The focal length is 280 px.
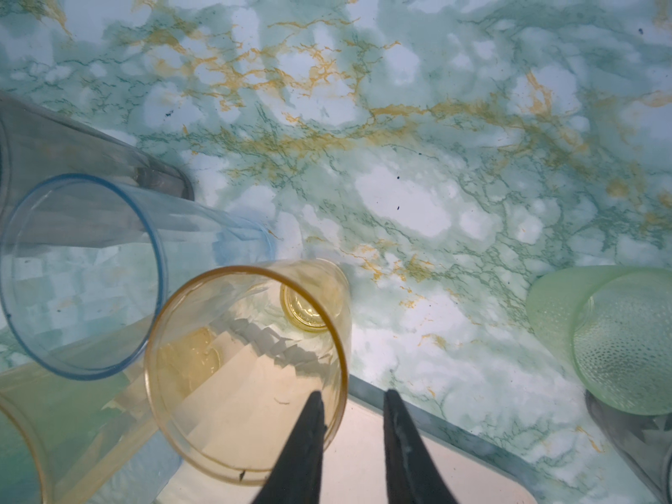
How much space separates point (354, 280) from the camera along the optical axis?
250 millimetres

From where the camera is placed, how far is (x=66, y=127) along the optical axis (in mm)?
160

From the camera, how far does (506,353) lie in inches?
9.13

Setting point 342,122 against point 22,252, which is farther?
point 342,122

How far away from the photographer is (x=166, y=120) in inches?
10.75

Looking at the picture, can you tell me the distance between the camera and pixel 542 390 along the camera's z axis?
0.750 ft

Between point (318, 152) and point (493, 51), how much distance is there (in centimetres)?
16.2

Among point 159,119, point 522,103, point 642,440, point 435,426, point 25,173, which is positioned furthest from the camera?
point 159,119

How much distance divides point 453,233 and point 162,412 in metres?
0.219

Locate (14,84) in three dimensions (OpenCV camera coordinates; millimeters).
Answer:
(-329, -160, 299)

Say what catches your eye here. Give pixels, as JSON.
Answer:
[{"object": "tall amber glass", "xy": [247, 371]}, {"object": "pale green glass", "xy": [642, 345]}]

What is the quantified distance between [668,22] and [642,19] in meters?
0.018

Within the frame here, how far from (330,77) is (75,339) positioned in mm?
243

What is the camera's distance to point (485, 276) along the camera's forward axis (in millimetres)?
232

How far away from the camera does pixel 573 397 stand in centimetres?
22.5

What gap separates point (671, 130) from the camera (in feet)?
0.676

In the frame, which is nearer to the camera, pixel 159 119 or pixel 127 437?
pixel 127 437

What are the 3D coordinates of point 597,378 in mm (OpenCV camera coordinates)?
(142, 64, 150)
